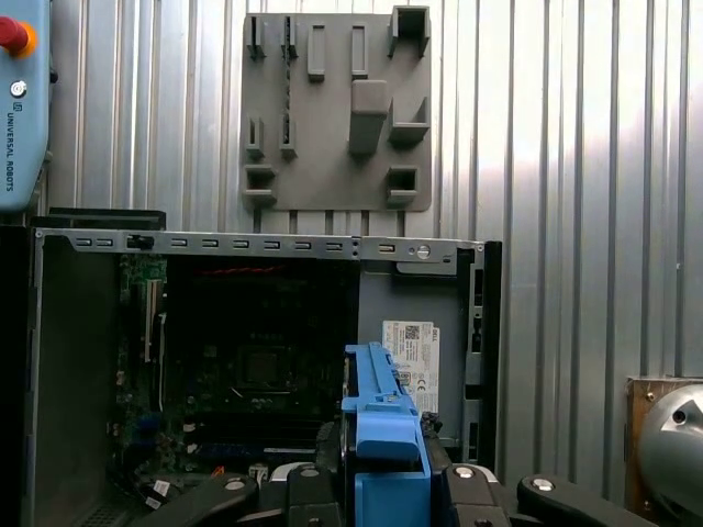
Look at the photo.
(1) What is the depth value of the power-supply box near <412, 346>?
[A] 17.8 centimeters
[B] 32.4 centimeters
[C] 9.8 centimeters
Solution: B
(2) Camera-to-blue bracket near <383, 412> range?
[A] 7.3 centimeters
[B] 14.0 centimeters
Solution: B
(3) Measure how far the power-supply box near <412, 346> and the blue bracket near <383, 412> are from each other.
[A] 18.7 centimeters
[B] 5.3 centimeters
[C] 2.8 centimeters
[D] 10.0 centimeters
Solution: A
